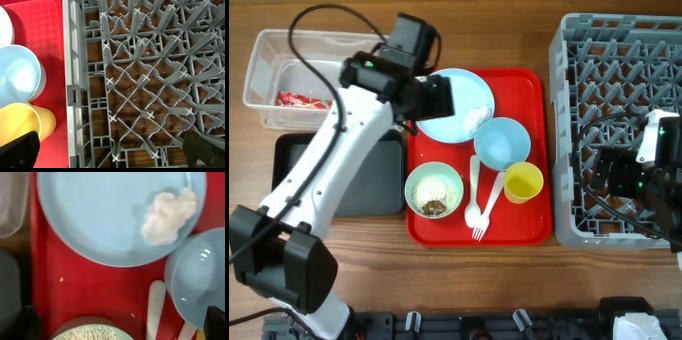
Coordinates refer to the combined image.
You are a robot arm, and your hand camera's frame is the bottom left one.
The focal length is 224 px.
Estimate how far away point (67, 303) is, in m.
0.261
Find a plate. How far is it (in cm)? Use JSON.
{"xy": [109, 182], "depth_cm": 25.3}
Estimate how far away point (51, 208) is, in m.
0.232
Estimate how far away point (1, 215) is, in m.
0.232
